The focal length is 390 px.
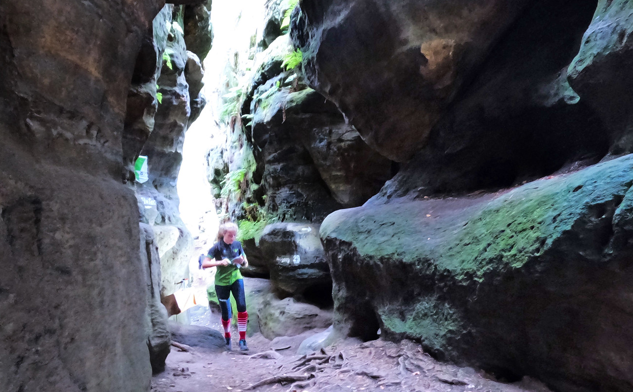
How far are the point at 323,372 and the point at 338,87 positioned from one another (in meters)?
5.20

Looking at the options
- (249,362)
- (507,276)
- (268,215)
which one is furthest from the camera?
(268,215)

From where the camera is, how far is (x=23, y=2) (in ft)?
7.51

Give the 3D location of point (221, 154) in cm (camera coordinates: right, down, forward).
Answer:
(-491, -205, 1947)

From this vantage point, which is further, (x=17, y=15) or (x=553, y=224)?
(x=553, y=224)

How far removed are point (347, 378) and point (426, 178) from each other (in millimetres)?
4096

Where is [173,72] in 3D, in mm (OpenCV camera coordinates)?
(-3821, -3199, 10186)

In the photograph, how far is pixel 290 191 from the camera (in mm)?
12948

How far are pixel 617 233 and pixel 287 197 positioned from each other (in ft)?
33.2

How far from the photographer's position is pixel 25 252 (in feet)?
6.69

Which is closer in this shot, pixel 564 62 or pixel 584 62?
pixel 584 62

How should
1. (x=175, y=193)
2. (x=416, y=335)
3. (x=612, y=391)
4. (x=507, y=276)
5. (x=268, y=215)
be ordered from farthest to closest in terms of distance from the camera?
(x=175, y=193)
(x=268, y=215)
(x=416, y=335)
(x=507, y=276)
(x=612, y=391)

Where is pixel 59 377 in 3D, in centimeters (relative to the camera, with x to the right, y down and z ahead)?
(-153, 108, 214)

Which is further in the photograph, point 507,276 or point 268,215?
point 268,215

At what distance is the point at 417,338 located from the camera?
18.1 ft

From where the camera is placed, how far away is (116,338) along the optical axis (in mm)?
2755

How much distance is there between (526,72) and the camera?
6.47 m

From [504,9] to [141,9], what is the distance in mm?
5589

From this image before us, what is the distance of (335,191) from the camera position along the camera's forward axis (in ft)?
38.1

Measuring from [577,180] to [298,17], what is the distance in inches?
257

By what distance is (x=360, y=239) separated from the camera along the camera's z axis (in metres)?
6.84

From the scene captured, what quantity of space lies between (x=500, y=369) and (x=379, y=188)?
7.06 metres

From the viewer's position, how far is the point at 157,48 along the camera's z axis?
5.22 meters
